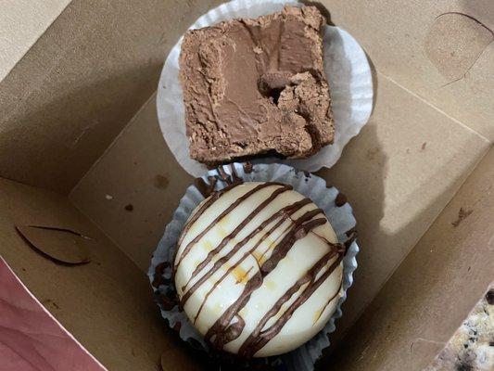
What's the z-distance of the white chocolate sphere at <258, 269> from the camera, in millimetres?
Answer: Depth: 255 mm.
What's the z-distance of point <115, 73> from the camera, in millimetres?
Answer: Depth: 291 mm.
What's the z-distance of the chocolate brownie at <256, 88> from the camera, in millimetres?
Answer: Depth: 277 mm.
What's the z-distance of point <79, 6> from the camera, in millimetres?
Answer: Depth: 258 mm.
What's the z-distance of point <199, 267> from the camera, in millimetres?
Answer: Depth: 260 mm.
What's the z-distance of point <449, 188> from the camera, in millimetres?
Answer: Depth: 298 mm.
